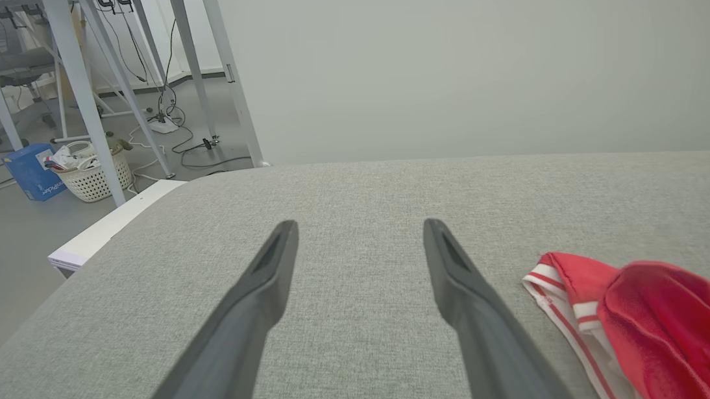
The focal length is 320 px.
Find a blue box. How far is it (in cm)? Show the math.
Pixel: (30, 176)
Edges: (24, 147), (49, 198)
Apparent span = √((49 - 24)² + (198 - 147)²) = 57 px
True span ≈ 22.7 cm
Distance from the camera = focal length · true span / apparent span = 320 · 22.7 / 57 = 127.4 cm
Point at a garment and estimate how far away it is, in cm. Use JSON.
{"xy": [666, 337], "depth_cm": 14.3}
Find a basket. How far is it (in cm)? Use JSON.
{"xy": [91, 176], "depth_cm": 119.1}
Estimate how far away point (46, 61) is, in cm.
191.3
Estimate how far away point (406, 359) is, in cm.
18.8
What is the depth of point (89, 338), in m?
0.236
